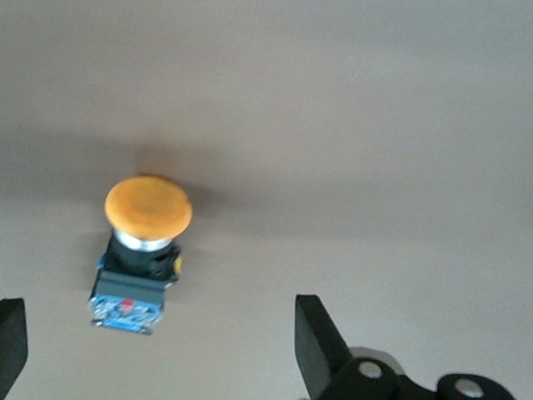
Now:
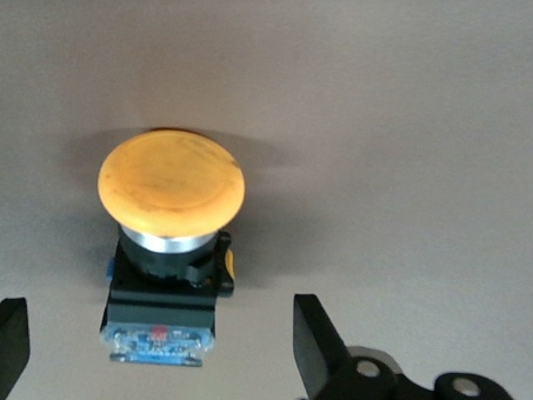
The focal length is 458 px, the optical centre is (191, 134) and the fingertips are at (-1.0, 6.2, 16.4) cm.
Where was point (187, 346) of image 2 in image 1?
[144, 317]
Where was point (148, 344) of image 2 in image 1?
[119, 313]
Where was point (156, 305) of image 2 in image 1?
[128, 285]
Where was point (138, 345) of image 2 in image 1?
[112, 313]
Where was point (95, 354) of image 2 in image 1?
[82, 319]
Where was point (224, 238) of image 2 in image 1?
[176, 249]
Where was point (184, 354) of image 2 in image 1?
[141, 323]
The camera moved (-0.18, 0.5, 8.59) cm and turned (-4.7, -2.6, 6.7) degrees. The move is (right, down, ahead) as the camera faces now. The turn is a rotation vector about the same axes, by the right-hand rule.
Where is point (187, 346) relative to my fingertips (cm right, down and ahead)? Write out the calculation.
In image 1: (144, 317)
Lens distortion: small
Without the rotation = (144, 317) rotated by (4.7, 2.6, -6.7) degrees = (185, 277)
Parallax in y = 277 − 346 = -69 px
Pixels from centre = 277 − 134 = 143 px
Depth = (focal length × move down − pixels from centre × move ahead) ÷ parallax = (458 × 0.5 − 143 × 8.59) ÷ (-69) = (229 − 1228.37) ÷ (-69) = -999.37 ÷ (-69) = 14.5 cm
Right of the camera = (x − centre x) × depth ÷ focal length = (187 − 191) × 14.5 ÷ 458 = -0.1 cm
Down from the camera = (y − centre y) × depth ÷ focal length = (346 − 134) × 14.5 ÷ 458 = 6.7 cm
Offset = (right, down, depth) − fingertips = (-0.1, 6.7, 14.5) − (-1.0, 6.2, 16.4) = (0.9, 0.5, -1.9) cm
Between the fingers? yes
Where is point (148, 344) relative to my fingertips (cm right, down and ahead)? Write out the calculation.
In image 1: (119, 313)
Lens distortion: small
Without the rotation = (119, 313) rotated by (4.7, 2.6, -6.7) degrees = (160, 276)
Parallax in y = 276 − 344 = -68 px
Pixels from centre = 276 − 134 = 142 px
Depth = (focal length × move down − pixels from centre × move ahead) ÷ parallax = (458 × 0.5 − 142 × 8.59) ÷ (-68) = (229 − 1219.78) ÷ (-68) = -990.78 ÷ (-68) = 14.6 cm
Right of the camera = (x − centre x) × depth ÷ focal length = (148 − 191) × 14.6 ÷ 458 = -1.4 cm
Down from the camera = (y − centre y) × depth ÷ focal length = (344 − 134) × 14.6 ÷ 458 = 6.7 cm
Offset = (right, down, depth) − fingertips = (-1.4, 6.7, 14.6) − (-1.0, 6.2, 16.4) = (-0.4, 0.5, -1.8) cm
Between the fingers? yes
